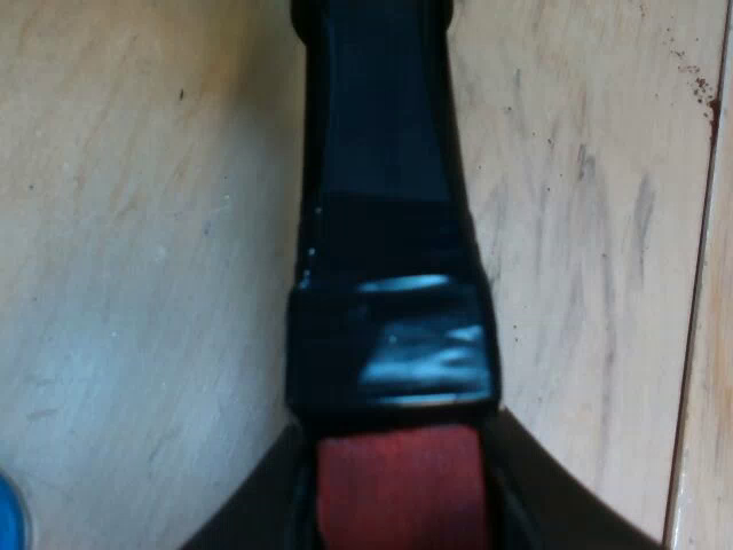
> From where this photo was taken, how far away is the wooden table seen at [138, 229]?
21.2 centimeters
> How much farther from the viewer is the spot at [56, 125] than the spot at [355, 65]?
10.8 centimeters
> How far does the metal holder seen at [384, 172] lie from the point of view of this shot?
10.4 centimeters
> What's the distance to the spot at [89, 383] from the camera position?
19.6 centimeters
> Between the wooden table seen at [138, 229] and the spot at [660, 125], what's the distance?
17.7 centimeters
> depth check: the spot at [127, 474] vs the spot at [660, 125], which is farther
the spot at [660, 125]
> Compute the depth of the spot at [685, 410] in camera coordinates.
20.9 centimeters
